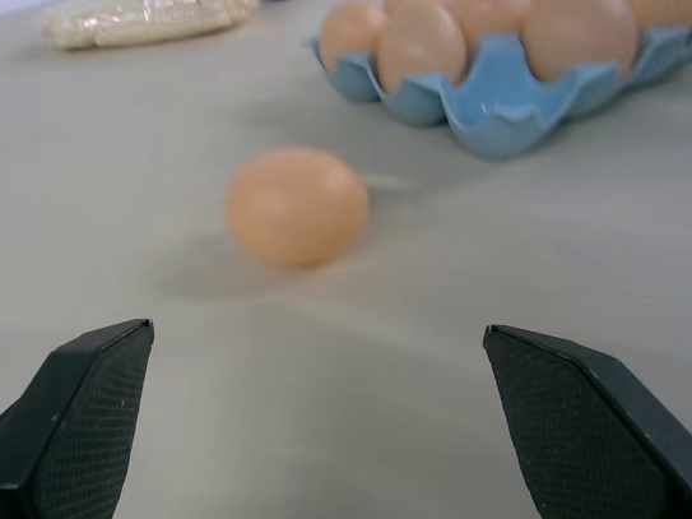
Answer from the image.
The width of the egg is 4.9 centimeters.
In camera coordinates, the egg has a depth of 16.2 centimeters.
